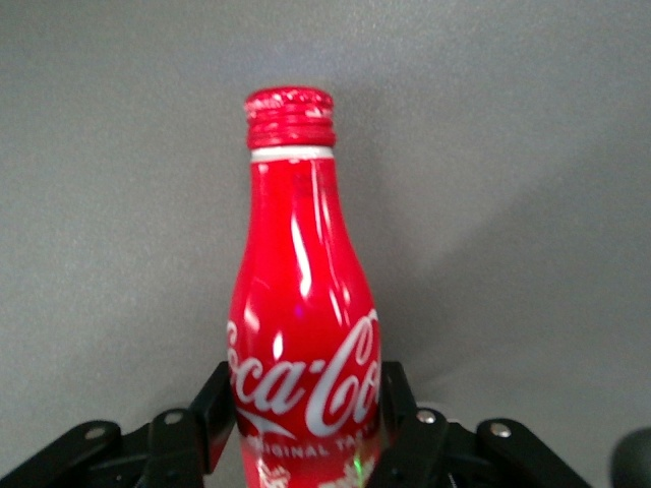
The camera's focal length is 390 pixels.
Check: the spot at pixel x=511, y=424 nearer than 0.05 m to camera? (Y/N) N
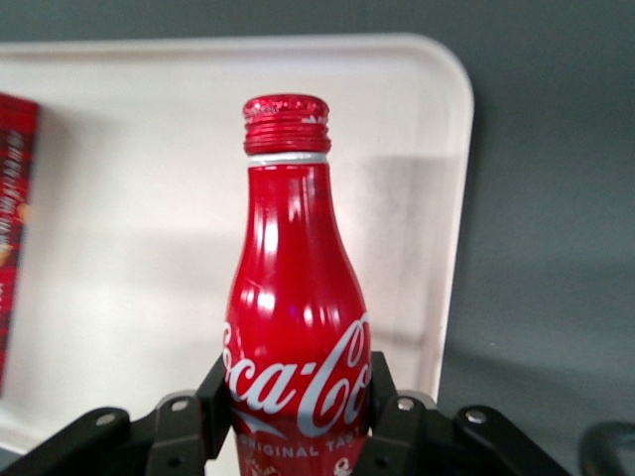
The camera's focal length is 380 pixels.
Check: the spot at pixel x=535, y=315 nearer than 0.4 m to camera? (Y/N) Y
